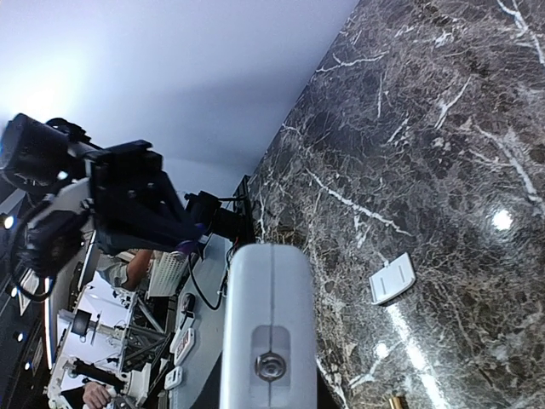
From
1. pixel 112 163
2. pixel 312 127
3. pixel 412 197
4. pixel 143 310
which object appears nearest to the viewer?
pixel 112 163

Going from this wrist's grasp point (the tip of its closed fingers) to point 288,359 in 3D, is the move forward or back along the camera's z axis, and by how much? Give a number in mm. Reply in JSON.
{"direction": "back", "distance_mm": 45}

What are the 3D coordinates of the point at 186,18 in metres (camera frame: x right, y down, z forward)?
(-0.189, -0.456, 0.596)

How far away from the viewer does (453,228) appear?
209 millimetres

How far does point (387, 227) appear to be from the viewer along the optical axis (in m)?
0.282

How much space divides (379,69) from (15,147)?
479mm

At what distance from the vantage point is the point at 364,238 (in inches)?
12.10

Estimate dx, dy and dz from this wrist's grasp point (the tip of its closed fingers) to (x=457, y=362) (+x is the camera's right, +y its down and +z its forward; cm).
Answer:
(13.8, 6.1, 6.3)

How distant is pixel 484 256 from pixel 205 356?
574 mm

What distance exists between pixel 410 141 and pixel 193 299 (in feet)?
2.341

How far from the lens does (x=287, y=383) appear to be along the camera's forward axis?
0.046 m

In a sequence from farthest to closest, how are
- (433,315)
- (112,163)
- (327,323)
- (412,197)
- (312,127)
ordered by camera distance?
(312,127)
(327,323)
(412,197)
(112,163)
(433,315)

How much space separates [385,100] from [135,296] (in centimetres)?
397.5

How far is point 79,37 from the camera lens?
0.571m

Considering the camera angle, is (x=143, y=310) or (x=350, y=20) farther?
(x=143, y=310)

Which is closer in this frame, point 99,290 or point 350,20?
point 350,20

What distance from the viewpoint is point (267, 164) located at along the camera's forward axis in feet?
2.314

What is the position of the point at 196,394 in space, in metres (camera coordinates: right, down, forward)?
(-0.149, 0.414, 0.534)

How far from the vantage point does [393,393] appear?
0.207ft

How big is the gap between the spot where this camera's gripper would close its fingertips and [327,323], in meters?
0.236

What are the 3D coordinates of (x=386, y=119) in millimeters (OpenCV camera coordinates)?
(158, -111, 346)

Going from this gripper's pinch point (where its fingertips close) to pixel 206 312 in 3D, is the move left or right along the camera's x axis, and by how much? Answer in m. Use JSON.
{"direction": "left", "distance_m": 0.143}

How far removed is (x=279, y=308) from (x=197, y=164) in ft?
2.569

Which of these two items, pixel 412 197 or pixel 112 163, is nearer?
pixel 112 163

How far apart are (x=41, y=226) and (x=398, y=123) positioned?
1.240ft

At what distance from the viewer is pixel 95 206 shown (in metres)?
0.224

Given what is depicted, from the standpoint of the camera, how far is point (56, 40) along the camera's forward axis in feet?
1.834
